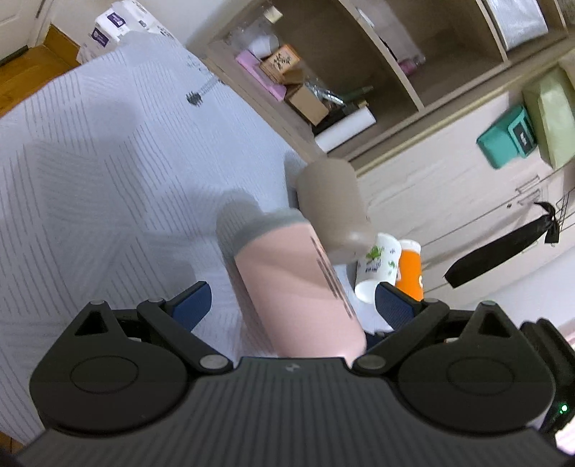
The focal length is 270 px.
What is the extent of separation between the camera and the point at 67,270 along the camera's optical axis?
10.0 centimetres

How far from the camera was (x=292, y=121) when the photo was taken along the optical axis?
26.78 inches

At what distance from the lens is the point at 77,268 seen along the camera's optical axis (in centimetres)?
10.6

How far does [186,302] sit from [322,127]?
70.8cm

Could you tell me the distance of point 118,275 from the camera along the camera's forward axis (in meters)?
0.125

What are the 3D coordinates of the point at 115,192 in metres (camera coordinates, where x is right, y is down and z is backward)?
(-0.111, -0.018, -0.143)

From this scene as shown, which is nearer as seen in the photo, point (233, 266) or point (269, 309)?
point (269, 309)

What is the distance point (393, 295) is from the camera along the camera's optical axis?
0.123m

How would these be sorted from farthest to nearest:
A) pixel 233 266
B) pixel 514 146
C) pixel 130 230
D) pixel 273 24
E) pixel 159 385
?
1. pixel 273 24
2. pixel 514 146
3. pixel 233 266
4. pixel 130 230
5. pixel 159 385

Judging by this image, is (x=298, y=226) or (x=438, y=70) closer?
(x=298, y=226)

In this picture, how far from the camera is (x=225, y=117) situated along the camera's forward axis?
28.1cm

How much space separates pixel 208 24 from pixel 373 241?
91.1 centimetres

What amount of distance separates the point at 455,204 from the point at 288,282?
0.736 metres

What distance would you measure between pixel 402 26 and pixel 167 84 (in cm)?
78.5

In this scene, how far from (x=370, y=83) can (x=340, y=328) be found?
2.799 feet

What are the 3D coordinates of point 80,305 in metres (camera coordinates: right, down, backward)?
(-0.105, 0.043, -0.099)

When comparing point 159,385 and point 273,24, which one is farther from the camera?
point 273,24

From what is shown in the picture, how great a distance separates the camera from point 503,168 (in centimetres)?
58.1

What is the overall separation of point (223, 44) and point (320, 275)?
2.213ft

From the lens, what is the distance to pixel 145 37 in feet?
0.723

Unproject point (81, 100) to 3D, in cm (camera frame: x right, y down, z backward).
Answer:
(-15.4, -8.9, -13.8)

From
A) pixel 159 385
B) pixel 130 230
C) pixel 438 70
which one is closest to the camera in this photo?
pixel 159 385

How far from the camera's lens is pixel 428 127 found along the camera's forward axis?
1.841 ft
